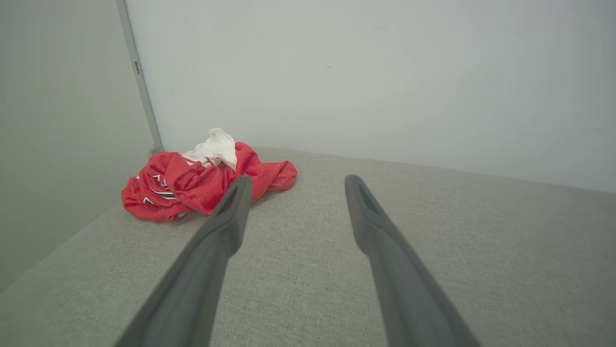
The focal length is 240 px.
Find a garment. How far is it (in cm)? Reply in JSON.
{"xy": [176, 187], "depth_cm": 28.3}
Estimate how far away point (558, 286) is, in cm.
22.1
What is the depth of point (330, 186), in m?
0.379
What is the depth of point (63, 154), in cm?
55.7
